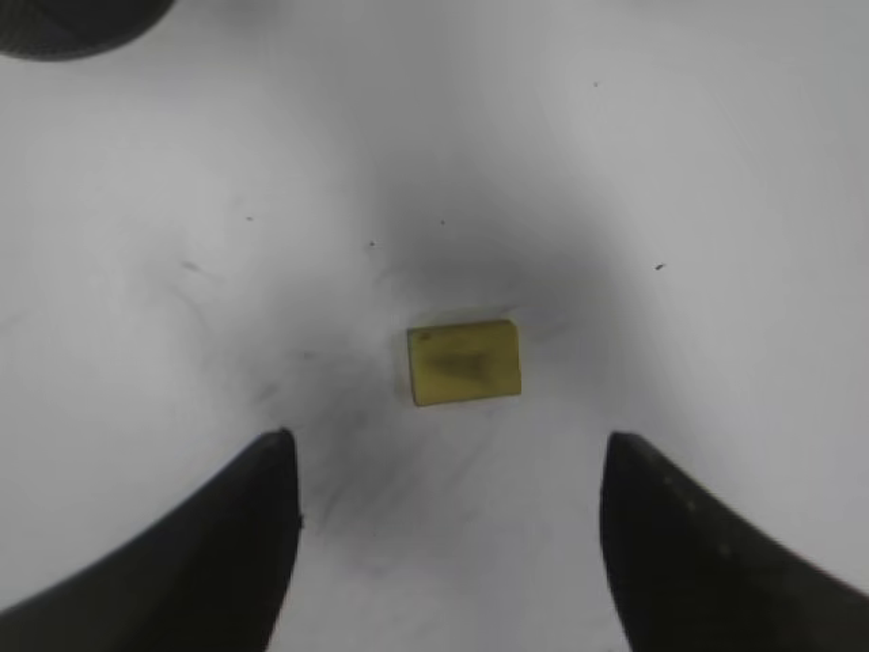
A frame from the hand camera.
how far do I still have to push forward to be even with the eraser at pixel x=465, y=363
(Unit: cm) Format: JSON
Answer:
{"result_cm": 7.2}
